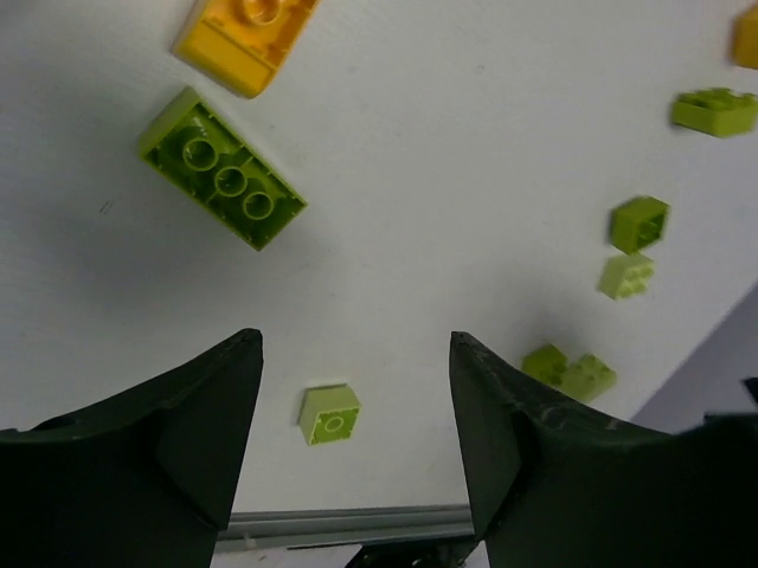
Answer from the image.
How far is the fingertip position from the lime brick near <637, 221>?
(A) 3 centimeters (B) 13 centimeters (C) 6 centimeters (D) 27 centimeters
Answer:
(D)
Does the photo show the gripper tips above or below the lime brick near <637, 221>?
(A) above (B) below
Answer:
(B)
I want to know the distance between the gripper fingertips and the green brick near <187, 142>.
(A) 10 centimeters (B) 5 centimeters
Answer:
(A)
